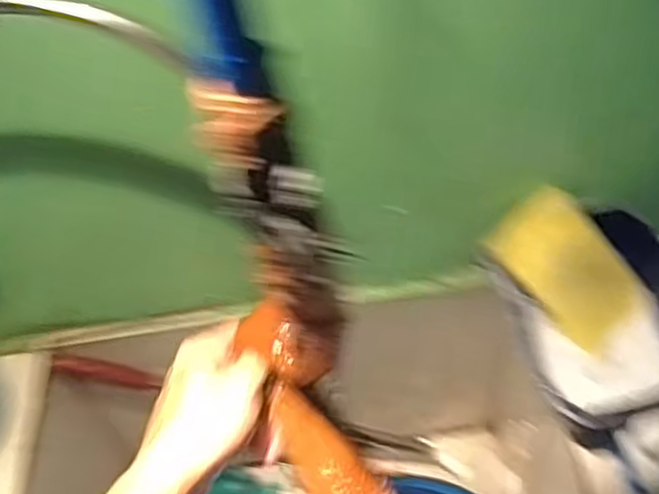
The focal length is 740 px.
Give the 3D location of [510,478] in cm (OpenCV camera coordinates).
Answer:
(23.5, 29.9, 96.9)

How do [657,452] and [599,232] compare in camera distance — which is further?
[599,232]

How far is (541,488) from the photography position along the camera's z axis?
1007mm

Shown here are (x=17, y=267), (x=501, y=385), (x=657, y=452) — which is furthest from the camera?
(x=501, y=385)

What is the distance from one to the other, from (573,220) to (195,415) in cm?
40.6

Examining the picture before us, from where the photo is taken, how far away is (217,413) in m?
0.442

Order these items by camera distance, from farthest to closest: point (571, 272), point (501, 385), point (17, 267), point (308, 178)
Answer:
point (501, 385)
point (17, 267)
point (571, 272)
point (308, 178)

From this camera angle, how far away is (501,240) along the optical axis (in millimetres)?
683

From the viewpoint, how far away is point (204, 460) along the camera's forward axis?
42.5cm

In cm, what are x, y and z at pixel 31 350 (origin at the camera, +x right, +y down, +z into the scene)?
(-29.6, 10.1, 76.8)

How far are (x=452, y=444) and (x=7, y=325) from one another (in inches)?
22.41

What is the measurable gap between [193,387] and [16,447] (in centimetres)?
35.7

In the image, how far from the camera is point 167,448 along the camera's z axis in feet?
1.402

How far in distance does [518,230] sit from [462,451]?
0.431 m

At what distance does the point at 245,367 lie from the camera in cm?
46.0

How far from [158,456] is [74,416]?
0.396 m

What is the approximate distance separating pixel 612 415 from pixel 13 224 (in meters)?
0.581

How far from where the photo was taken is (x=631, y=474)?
0.624 meters

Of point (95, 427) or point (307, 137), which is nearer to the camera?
point (307, 137)

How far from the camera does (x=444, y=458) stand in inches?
39.06

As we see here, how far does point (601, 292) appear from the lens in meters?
0.687

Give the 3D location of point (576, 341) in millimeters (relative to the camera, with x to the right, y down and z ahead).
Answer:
(230, 87, 682)
